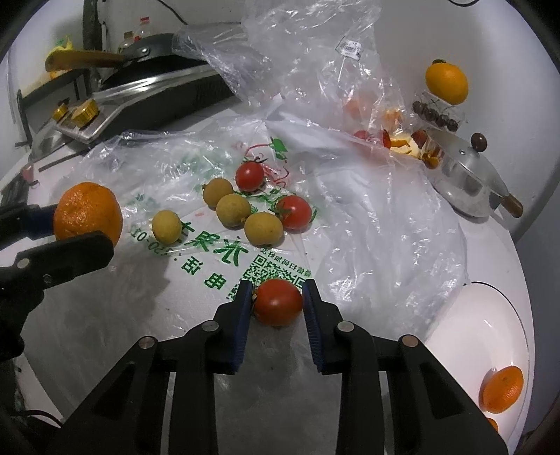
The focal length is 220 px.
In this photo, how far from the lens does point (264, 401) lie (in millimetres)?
90

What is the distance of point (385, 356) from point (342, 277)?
0.083 meters

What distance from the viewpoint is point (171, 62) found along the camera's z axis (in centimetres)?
26.9

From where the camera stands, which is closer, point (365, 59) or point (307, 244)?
point (307, 244)

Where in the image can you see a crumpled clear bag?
(308, 70)

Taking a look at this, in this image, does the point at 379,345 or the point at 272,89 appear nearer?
the point at 379,345

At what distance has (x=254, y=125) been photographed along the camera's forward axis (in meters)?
0.191

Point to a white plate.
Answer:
(490, 333)

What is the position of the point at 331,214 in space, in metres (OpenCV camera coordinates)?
(0.046, -0.012, 0.178)

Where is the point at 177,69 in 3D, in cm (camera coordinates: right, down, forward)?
(-16.1, -26.0, 25.3)

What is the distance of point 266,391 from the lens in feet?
0.309

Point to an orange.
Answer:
[447, 85]

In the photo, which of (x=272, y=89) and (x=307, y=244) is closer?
(x=307, y=244)

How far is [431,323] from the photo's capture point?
0.308ft

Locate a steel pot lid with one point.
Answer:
[474, 160]

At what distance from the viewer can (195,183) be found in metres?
0.198

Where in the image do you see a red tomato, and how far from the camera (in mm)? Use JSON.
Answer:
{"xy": [278, 301], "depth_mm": 106}

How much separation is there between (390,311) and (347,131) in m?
0.219

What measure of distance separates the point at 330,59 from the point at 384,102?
0.091 metres

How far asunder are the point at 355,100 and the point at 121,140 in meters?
0.266

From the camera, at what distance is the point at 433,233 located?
119 millimetres

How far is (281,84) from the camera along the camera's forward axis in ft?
0.757
